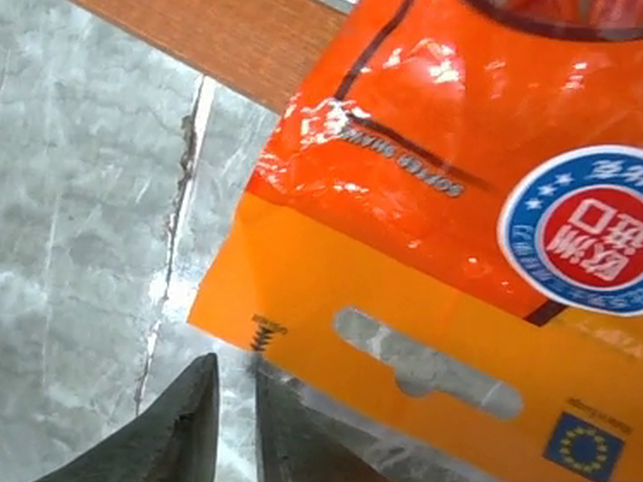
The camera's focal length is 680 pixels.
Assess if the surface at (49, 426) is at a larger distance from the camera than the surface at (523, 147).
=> Yes.
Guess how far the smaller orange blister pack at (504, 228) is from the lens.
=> About 9.8 centimetres.
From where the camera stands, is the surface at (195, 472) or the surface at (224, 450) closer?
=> The surface at (195, 472).
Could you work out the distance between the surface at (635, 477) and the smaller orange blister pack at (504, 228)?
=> About 3.9 centimetres.
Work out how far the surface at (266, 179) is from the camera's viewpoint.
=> About 10.5 centimetres.
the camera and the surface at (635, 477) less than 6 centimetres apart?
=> No.
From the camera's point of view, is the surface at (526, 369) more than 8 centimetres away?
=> Yes.
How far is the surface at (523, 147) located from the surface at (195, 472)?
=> About 7.1 centimetres.
